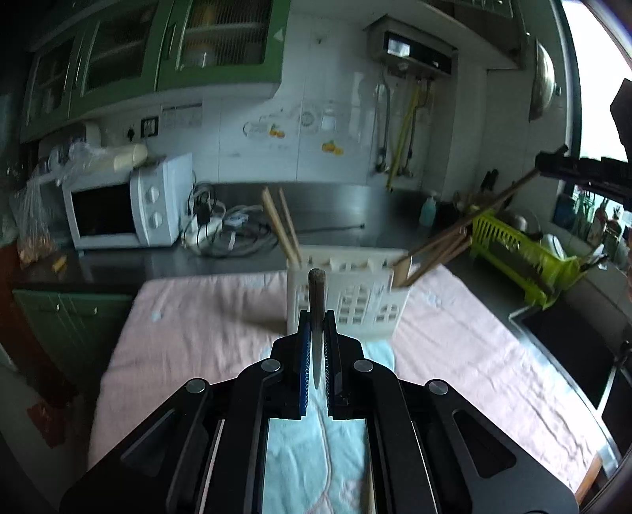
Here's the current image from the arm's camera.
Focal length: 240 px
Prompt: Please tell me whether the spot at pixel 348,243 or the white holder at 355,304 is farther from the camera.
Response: The spot at pixel 348,243.

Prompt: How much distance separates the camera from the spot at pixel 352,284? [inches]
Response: 13.0 in.

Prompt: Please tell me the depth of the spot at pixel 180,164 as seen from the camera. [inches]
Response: 25.9 in.

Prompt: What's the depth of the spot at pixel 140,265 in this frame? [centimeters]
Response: 54.4 cm.

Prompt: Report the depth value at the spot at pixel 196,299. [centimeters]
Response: 43.8 cm.

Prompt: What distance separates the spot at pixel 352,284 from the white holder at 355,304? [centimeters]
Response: 3.8 cm.

